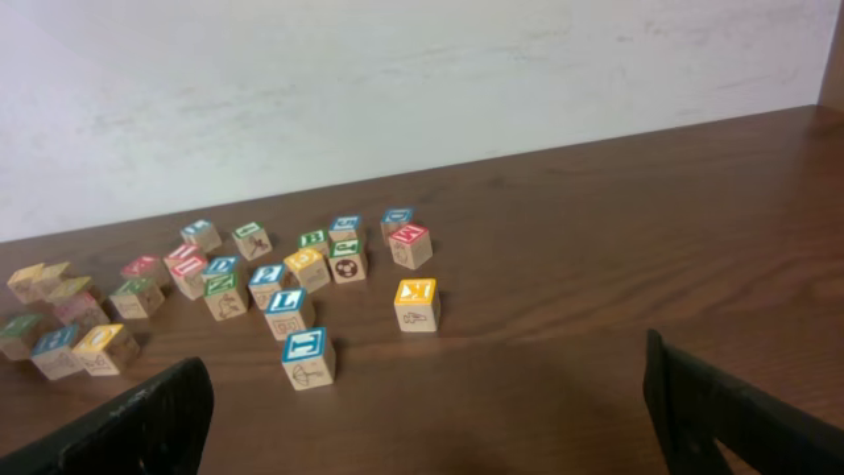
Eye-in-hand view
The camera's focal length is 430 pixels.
> Should a gripper that must stay clear of the yellow block at (x=417, y=289) avoid moving left from the cube at (x=107, y=348), as seen by the camera?
No.
> If the photo were rotated 180 degrees, which side of the cube at (x=107, y=348) would the yellow block at (x=417, y=289) be on, right or left?
Left.
